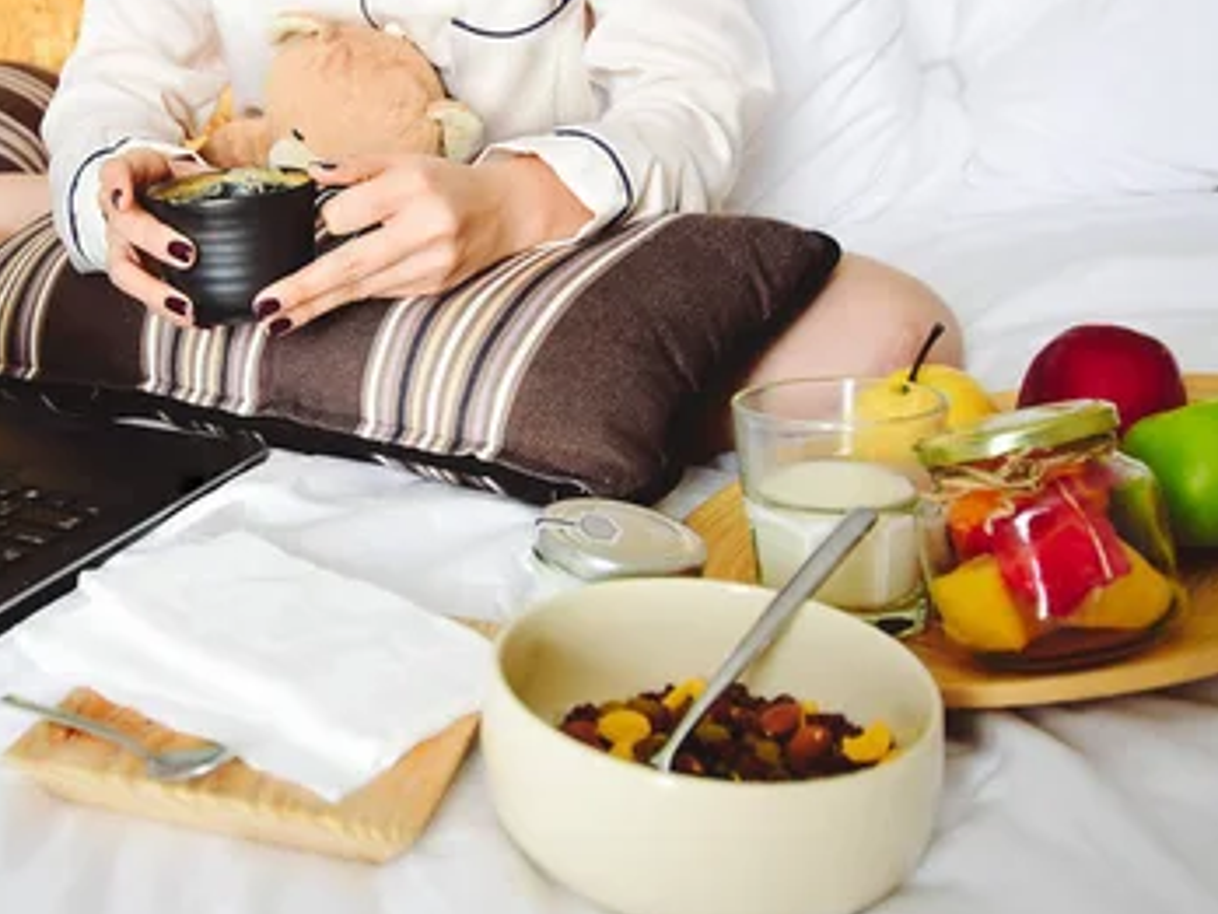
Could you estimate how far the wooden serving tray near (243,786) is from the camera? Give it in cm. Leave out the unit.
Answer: 52.2
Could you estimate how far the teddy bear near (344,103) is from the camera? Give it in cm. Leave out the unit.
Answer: 91.3
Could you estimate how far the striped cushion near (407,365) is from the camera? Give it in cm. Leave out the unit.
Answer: 78.3
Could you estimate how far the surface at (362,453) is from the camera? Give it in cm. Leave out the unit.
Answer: 80.2
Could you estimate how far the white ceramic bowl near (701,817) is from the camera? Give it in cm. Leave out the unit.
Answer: 44.5
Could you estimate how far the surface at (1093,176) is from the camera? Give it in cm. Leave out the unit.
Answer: 119.2
